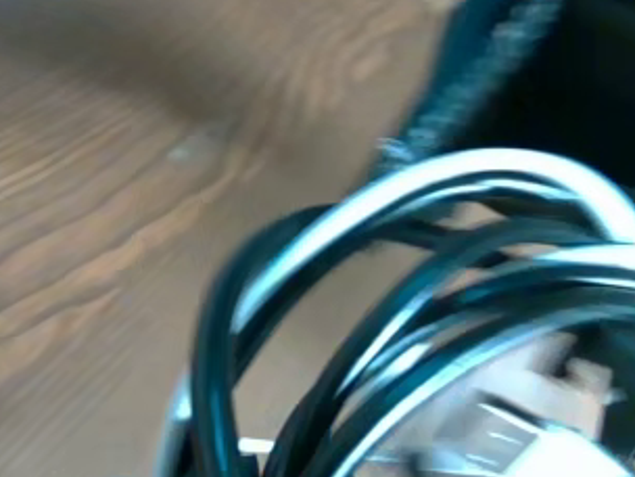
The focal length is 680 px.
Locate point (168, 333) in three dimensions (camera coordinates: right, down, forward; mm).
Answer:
(-90, 57, 401)

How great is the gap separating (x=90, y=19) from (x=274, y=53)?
0.598 feet

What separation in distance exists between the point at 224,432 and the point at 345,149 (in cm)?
54.9

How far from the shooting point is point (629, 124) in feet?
0.543

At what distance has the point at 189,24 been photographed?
528 mm

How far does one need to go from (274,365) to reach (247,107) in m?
0.210

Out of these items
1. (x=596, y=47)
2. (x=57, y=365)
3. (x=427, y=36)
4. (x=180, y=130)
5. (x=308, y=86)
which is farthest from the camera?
(x=427, y=36)

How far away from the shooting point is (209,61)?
1.733ft

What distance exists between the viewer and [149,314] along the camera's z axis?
0.397 metres

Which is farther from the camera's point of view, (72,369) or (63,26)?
(63,26)

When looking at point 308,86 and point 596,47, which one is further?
point 308,86

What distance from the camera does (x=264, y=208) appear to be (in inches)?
19.91

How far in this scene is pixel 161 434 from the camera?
373 mm

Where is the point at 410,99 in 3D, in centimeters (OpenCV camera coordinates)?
(9.8, -14.9, 74.0)

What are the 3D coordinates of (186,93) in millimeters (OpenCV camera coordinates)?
(-97, -107, 494)

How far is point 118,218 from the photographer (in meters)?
0.408

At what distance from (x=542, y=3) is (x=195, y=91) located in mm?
375

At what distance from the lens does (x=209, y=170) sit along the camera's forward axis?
481 mm

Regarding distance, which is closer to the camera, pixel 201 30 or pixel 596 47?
pixel 596 47

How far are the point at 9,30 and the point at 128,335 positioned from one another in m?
0.202

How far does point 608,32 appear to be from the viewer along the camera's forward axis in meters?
0.157

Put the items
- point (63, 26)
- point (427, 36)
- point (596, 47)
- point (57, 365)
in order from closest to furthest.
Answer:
point (596, 47) → point (57, 365) → point (63, 26) → point (427, 36)

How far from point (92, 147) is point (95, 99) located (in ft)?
0.123
